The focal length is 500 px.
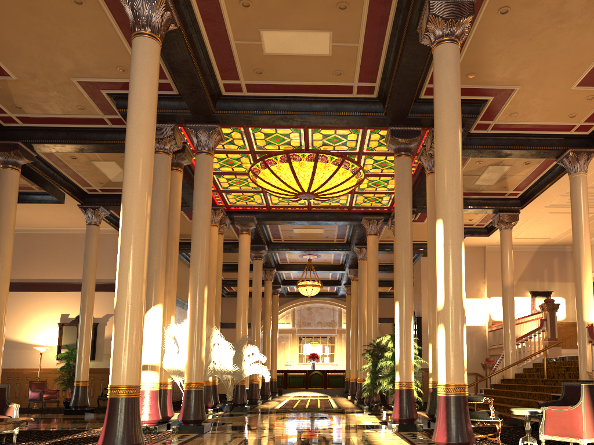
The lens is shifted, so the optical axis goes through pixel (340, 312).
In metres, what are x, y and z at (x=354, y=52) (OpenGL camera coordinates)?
(0.22, 4.19, -8.13)

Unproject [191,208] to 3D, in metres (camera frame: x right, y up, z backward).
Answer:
(-4.28, 3.03, -14.69)

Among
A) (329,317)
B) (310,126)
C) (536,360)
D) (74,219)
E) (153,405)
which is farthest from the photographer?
(329,317)

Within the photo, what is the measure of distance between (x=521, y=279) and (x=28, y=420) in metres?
18.6

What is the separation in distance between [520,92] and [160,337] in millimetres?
8031

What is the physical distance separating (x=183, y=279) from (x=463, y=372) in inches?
720

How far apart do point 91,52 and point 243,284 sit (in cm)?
792

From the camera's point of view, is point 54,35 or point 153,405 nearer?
point 54,35

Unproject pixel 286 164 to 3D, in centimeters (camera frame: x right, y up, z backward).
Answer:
(-121, 345, -1175)

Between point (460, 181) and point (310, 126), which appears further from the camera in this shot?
point (310, 126)

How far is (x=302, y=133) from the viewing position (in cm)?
1080

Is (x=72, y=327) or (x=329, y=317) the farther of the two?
(x=329, y=317)

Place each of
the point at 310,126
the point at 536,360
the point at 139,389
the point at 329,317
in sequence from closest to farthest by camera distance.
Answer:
1. the point at 139,389
2. the point at 310,126
3. the point at 536,360
4. the point at 329,317

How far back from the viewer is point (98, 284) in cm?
1779

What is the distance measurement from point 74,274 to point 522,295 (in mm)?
17070

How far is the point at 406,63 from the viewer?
26.0 ft

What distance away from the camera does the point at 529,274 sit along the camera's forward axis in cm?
2063

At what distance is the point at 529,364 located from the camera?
14806mm

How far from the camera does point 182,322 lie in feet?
72.9

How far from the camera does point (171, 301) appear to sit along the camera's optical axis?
33.8ft

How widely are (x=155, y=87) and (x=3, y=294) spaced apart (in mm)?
6324

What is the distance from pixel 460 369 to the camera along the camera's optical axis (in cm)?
604

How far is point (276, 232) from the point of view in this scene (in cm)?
1828
